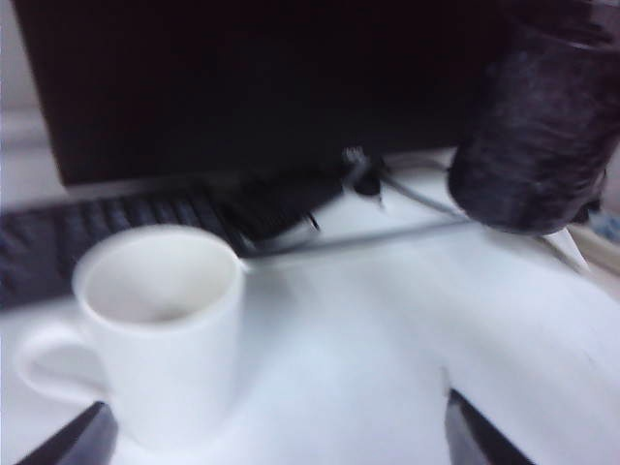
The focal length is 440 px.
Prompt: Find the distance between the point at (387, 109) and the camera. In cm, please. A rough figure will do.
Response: That's 45 cm.

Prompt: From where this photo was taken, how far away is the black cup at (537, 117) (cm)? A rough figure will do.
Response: Looks like 19 cm.

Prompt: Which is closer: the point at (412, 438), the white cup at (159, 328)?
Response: The white cup at (159, 328) is closer.

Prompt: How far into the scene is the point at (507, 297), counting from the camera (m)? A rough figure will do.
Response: 0.45 m or so.

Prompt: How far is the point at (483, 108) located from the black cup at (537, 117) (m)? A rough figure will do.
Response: About 0.03 m.

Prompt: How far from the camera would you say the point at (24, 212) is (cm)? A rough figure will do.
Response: About 43 cm from the camera.

